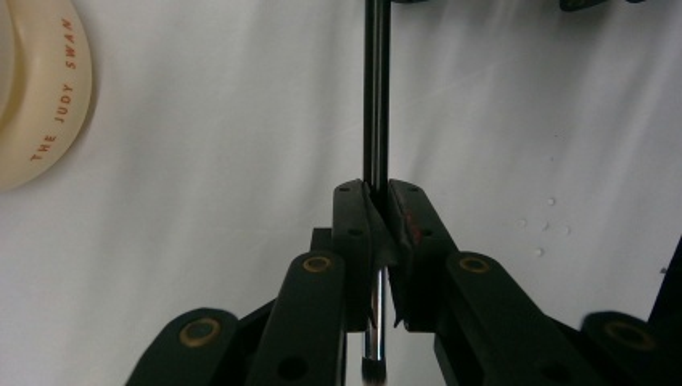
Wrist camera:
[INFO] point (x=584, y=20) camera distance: 13.9 cm.
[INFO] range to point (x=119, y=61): 14.5 cm.
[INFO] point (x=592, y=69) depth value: 14.1 cm.
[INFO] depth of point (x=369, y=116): 9.3 cm.
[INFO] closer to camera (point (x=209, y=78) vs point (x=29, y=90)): Point (x=29, y=90).
